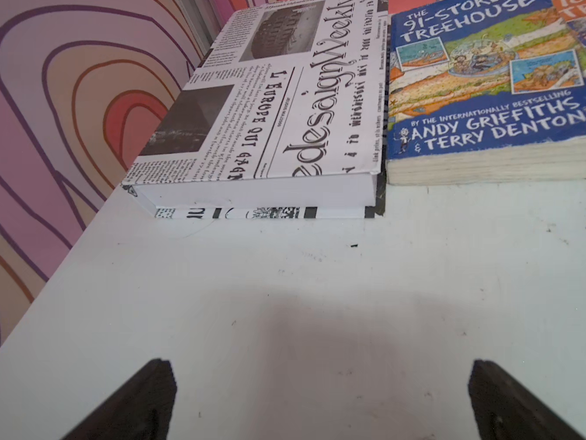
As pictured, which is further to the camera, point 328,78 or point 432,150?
point 328,78

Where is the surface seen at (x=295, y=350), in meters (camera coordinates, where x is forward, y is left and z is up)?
(0.164, -0.003, -0.066)

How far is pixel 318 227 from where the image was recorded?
20.1 cm

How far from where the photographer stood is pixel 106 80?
32.9cm

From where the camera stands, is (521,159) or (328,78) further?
(328,78)

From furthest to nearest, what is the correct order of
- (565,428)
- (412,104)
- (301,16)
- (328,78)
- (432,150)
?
(301,16) → (328,78) → (412,104) → (432,150) → (565,428)

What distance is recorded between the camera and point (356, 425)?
136 millimetres

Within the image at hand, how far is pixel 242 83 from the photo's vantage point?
25.9 cm

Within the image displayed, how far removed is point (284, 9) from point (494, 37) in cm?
21.8

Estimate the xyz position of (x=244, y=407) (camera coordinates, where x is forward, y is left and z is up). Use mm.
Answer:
(157, 23, -89)

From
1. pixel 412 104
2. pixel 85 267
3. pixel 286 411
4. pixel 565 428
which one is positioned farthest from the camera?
pixel 85 267

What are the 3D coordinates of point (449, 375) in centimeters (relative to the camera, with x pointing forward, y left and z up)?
(13.3, -7.5, -6.9)

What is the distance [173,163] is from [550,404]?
24.8cm

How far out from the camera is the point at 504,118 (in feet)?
0.55

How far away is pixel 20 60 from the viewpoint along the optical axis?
0.27 metres

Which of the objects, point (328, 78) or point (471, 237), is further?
point (328, 78)

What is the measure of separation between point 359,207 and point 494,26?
19.5 cm

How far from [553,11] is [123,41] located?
0.41 metres

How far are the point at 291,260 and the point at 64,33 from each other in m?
0.29

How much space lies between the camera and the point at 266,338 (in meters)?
0.17

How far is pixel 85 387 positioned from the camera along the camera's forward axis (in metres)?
0.19

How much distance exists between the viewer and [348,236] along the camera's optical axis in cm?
19.0

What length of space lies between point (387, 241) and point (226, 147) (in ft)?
0.42
